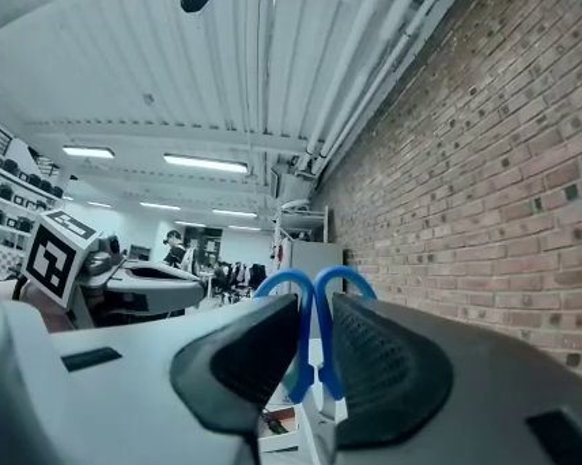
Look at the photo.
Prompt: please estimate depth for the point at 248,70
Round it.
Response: about 1.5 meters

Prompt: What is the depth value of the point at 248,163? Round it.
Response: about 3.0 meters

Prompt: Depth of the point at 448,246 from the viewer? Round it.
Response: about 0.8 meters

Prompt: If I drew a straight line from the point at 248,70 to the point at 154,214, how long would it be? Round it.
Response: about 4.6 meters

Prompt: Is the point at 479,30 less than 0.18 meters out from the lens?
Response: no

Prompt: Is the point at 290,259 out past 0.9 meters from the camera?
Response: yes

